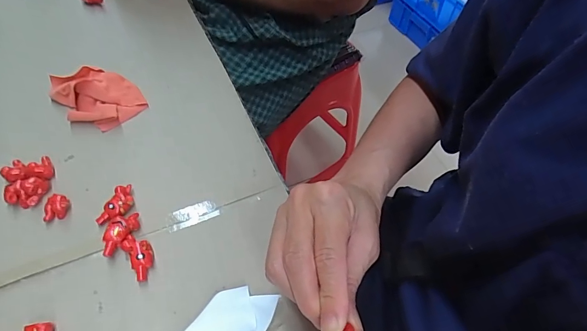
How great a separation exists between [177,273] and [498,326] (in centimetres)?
24.6

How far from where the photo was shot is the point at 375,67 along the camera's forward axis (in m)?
1.744

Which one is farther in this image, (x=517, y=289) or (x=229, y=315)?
(x=229, y=315)

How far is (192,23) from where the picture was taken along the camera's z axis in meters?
0.510

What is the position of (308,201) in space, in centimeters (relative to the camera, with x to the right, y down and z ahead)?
(0.9, 2.2, 22.9)

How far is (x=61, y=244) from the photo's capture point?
0.969 feet

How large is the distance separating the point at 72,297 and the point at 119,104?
0.183 meters

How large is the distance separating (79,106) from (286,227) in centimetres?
27.1

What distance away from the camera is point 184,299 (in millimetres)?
282

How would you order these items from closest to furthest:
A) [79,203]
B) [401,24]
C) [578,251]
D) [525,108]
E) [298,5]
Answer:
[578,251] → [525,108] → [79,203] → [298,5] → [401,24]

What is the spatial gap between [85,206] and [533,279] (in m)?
0.336

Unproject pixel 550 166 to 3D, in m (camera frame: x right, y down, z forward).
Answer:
(0.140, 0.001, 0.201)

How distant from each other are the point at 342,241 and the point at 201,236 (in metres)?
0.146

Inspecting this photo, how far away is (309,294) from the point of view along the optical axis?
20.6 centimetres

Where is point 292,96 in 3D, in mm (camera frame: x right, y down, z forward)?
(-1, -122, 651)

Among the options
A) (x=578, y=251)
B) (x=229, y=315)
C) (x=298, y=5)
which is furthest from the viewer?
(x=298, y=5)

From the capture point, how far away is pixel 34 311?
267 mm

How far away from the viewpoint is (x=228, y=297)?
0.904ft

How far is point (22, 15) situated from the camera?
0.452 m

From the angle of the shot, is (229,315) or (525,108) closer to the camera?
(525,108)

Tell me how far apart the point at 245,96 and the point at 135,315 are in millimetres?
406

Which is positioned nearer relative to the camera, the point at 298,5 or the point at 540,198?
the point at 540,198

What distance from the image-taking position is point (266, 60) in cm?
58.3
